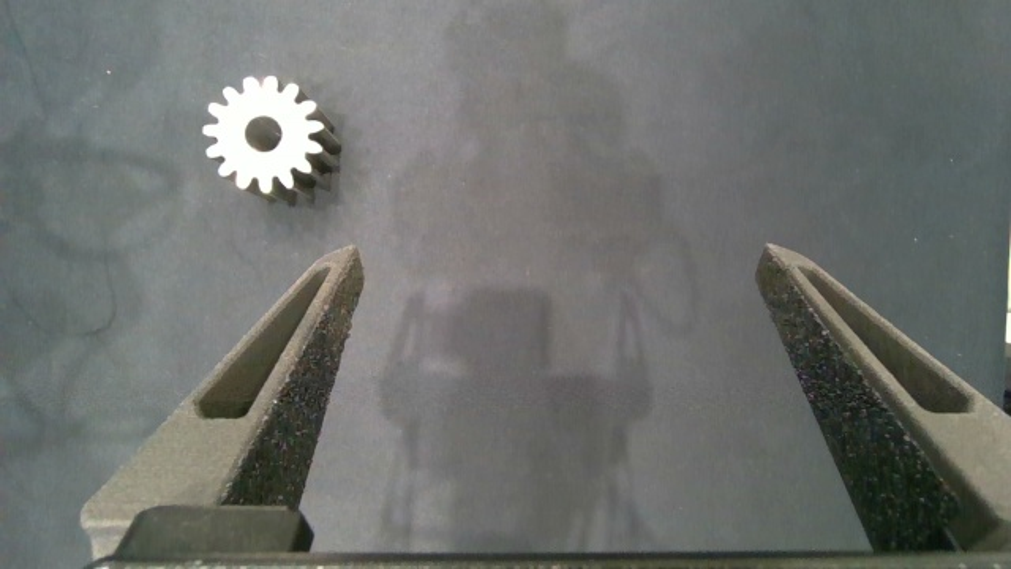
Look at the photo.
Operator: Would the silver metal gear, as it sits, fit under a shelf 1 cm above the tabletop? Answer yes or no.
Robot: No.
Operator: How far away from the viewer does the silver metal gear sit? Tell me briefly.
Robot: From the viewpoint of this photo, the silver metal gear is 24 cm away.
